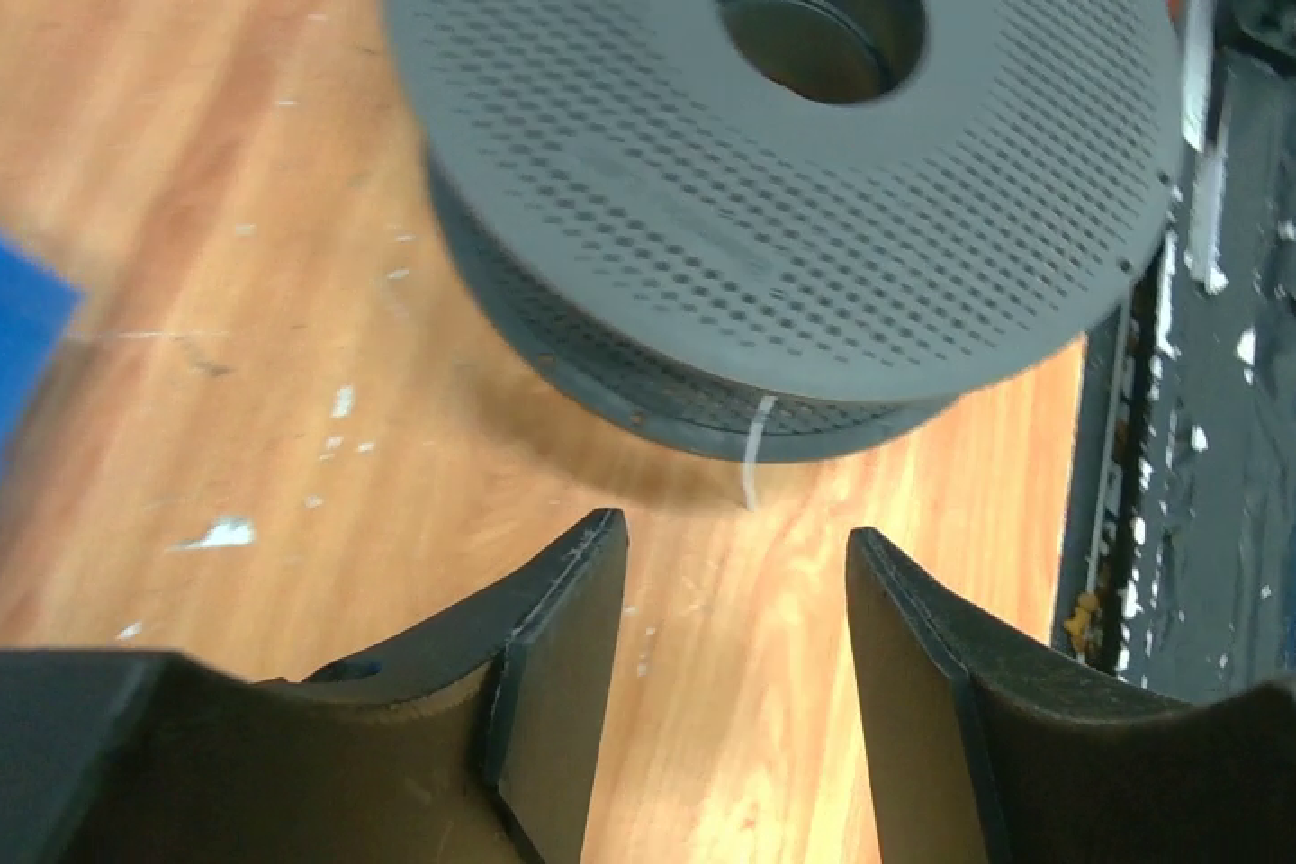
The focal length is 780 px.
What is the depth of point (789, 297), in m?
0.163
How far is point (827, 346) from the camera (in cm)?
16.2
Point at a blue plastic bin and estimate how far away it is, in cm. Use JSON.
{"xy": [17, 297], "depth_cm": 15.5}
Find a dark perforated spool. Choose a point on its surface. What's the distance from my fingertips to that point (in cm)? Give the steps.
Where the fingertips would meet: at (735, 537), depth ≈ 14.9 cm
Dark perforated spool: at (733, 242), depth ≈ 16.3 cm
Forward = object depth - fingertip depth = 16.3 - 14.9 = 1.4 cm
Right of the fingertips ≈ -0.1 cm
Down from the fingertips ≈ -6.0 cm
Distance = √(forward² + right² + down²) = √(1.4² + (-0.1)² + (-6.0)²) = 6.2 cm
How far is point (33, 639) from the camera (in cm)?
17.5
